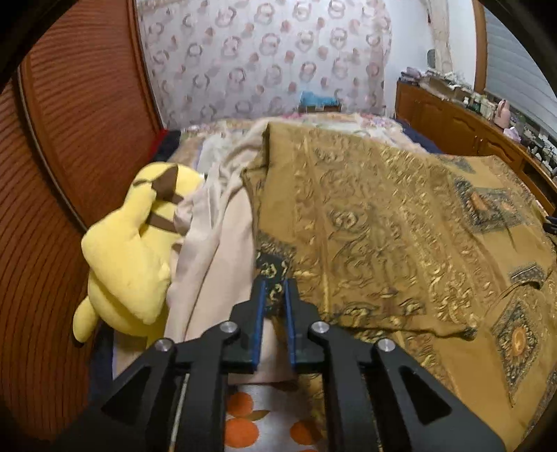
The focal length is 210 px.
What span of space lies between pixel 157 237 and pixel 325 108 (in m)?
1.756

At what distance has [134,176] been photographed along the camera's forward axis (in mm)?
726

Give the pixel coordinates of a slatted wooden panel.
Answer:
[70, 139]

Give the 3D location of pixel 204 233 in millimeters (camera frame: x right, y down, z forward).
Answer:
(-53, 2, 154)

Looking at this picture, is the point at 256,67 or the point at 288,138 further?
the point at 256,67

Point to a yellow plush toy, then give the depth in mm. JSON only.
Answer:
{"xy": [129, 250], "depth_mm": 280}

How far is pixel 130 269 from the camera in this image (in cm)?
26.8

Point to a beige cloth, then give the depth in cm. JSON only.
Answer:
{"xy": [216, 250], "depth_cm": 14.9}

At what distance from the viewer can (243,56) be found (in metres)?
1.365

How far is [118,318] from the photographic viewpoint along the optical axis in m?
0.274

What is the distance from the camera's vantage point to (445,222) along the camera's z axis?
0.179m

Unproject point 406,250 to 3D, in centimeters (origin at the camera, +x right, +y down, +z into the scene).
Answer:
(10.6, 1.5, 15.1)

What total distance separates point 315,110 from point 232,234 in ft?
5.956

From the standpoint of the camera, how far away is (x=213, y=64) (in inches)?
54.11

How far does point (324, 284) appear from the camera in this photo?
0.442ft

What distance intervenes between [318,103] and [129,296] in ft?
6.310

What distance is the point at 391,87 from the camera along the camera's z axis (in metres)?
1.606

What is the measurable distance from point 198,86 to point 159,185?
1722mm

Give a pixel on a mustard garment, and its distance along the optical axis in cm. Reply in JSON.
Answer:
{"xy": [383, 226], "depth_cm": 15.9}

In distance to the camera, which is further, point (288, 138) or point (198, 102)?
point (198, 102)

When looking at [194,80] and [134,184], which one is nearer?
[134,184]
